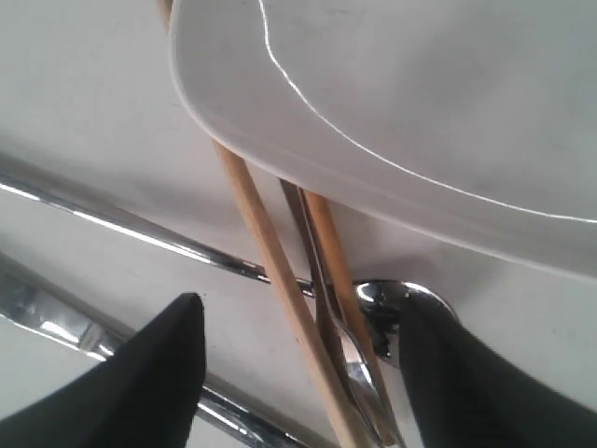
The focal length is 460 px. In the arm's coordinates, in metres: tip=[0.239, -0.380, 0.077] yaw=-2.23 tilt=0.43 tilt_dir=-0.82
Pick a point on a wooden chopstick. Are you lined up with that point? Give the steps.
Wooden chopstick: at (339, 270)
Where the gripper would land: (294, 305)
Offset right in the picture ≈ 0.016 m
Offset up in the picture ≈ 0.011 m
Picture right, in the arm's axes = (cos(yaw), sin(yaw)) = (cos(-2.23), sin(-2.23)) = (-0.612, -0.790)
Picture up, in the arm's axes = (-sin(yaw), cos(yaw)) = (0.790, -0.612)
Move = offset right × picture right + offset up × picture up = 0.016 × (-0.612, -0.790) + 0.011 × (0.790, -0.612) = (-0.001, -0.019) m
Goal = tip + move = (0.239, -0.380) + (-0.001, -0.019) = (0.238, -0.399) m
Length of the move = √((-0.001)² + (-0.019)²) = 0.019 m
Lined up (within 0.02 m)? 0.019 < 0.02, so yes
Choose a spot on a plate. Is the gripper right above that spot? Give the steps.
Plate: at (440, 117)
Where the gripper would land: (294, 305)
Offset right in the picture ≈ 0.056 m
Offset up in the picture ≈ 0.068 m
Picture right, in the arm's axes = (cos(yaw), sin(yaw)) = (cos(-2.23), sin(-2.23)) = (-0.612, -0.790)
Picture up, in the arm's axes = (-sin(yaw), cos(yaw)) = (0.790, -0.612)
Move = offset right × picture right + offset up × picture up = 0.056 × (-0.612, -0.790) + 0.068 × (0.790, -0.612) = (0.019, -0.086) m
Goal = tip + move = (0.239, -0.380) + (0.019, -0.086) = (0.258, -0.466) m
Length of the move = √(0.019² + (-0.086)²) = 0.088 m
Lined up (within 0.02 m)? 0.088 ≥ 0.02, so no
